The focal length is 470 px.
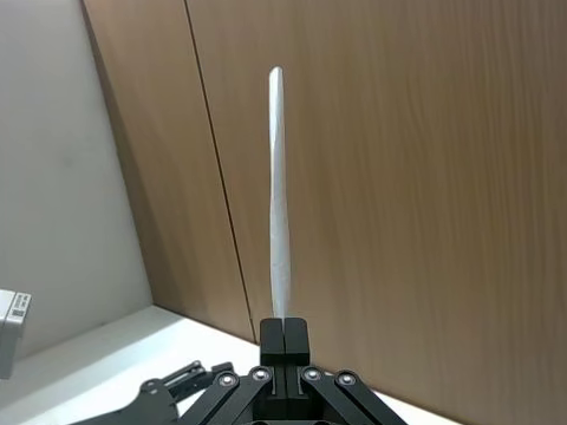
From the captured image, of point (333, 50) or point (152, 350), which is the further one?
point (152, 350)

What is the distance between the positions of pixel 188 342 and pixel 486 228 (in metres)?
0.559

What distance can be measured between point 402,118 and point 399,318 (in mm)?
219

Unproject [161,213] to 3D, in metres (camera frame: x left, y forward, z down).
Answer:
(0.237, 0.886, 0.001)

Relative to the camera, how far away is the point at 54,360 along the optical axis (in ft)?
2.704

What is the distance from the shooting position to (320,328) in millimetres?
629

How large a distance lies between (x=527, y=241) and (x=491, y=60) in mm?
151

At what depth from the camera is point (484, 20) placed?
376mm

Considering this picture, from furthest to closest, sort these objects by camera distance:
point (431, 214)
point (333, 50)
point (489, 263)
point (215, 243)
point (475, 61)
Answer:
point (215, 243), point (333, 50), point (431, 214), point (489, 263), point (475, 61)

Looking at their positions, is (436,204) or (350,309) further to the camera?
(350,309)

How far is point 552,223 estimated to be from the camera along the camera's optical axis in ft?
1.248

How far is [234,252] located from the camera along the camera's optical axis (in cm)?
73.6

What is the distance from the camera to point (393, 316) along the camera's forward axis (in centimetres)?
52.8

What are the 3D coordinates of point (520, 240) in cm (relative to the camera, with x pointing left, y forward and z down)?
(-19.9, 40.2, 2.4)

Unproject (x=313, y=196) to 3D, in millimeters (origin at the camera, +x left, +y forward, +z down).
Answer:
(-36, 569, -19)

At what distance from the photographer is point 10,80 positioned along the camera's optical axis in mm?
815

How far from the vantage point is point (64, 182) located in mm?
891

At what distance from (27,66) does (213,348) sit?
0.619m

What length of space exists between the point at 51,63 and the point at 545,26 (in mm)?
830

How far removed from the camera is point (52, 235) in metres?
0.880

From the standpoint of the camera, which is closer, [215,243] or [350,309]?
[350,309]

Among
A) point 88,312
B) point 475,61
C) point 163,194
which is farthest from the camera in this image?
point 88,312

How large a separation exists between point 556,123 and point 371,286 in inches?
10.17
